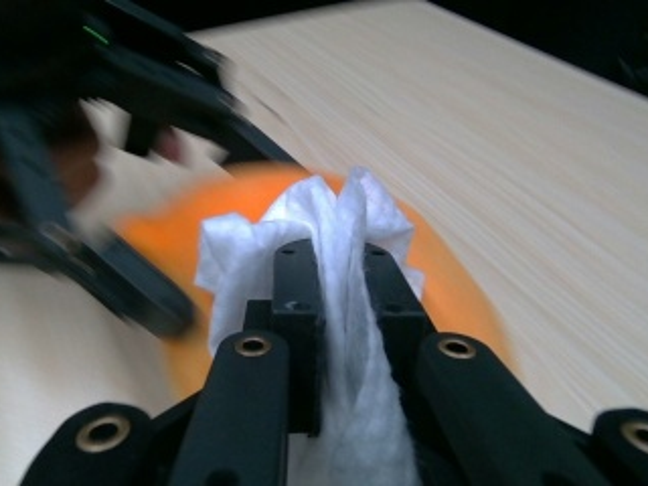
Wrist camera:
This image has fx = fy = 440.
The actual distance between the white wipe located at (333,233) and the surface at (482,272) is close to 196 mm.
The surface at (126,276) sits 111 mm from the camera.
Looking through the camera, the white wipe located at (333,233) is about 102 mm away.
As the crow flies, the surface at (644,138) to the surface at (610,96) is 76 mm.
The depth of the surface at (549,37) minus the depth of the surface at (158,77) comes out to 1275 mm.
Seen from the camera, of the surface at (630,77) and the surface at (610,96) the further one is the surface at (630,77).
Measured point to point, the surface at (126,276) and the surface at (630,77) are 1793 mm apart.
